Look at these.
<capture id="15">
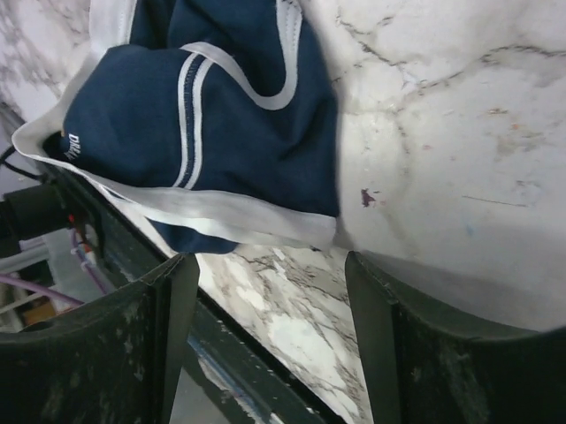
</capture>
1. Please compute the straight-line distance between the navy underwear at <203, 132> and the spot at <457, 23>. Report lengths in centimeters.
8.9 cm
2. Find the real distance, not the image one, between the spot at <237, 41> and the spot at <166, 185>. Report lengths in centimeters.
6.4 cm
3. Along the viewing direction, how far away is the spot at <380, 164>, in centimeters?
12.7 cm
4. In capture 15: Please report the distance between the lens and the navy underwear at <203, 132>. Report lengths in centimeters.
13.0 cm
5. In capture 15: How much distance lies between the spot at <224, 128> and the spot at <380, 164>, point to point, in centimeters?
6.0 cm
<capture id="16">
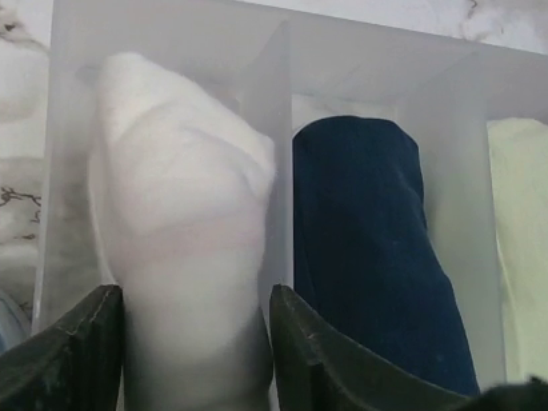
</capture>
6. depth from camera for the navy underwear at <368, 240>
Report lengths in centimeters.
17.2 cm
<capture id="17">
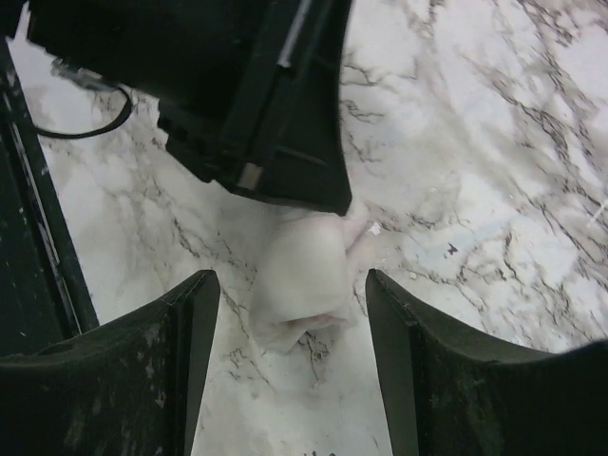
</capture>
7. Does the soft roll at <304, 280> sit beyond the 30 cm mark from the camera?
no
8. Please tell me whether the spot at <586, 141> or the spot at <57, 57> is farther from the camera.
the spot at <586, 141>
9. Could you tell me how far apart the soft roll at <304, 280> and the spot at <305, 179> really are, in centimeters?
5.0 cm
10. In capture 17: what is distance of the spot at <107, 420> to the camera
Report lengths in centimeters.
6.6 cm
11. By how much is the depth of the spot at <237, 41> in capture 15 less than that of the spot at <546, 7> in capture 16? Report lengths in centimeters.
16.3 cm
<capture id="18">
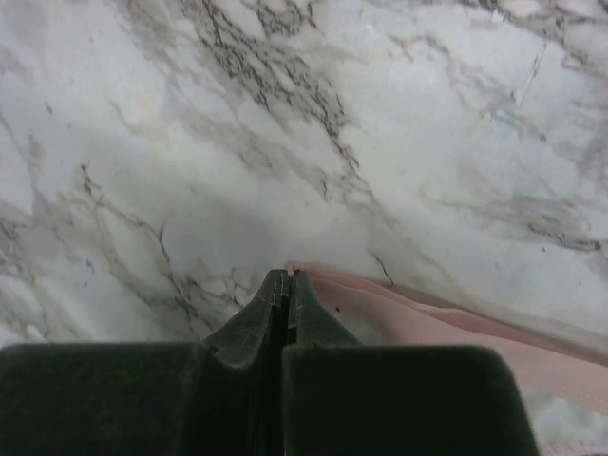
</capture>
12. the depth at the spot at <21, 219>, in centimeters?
21.4 cm
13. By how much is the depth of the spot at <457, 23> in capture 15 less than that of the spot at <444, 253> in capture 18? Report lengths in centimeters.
3.8 cm
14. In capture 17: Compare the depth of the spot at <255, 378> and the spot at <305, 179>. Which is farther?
the spot at <255, 378>
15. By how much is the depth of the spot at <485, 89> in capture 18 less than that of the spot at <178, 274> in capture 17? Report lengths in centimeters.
11.3 cm
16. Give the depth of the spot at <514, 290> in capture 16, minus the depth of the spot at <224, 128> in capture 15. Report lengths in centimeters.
6.7 cm
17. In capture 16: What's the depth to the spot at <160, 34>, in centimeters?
17.7 cm
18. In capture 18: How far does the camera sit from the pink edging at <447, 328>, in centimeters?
13.8 cm
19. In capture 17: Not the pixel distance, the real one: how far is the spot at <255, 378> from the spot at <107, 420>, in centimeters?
15.3 cm
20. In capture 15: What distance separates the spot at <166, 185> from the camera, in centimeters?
14.0 cm
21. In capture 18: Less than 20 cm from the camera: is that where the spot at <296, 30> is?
yes
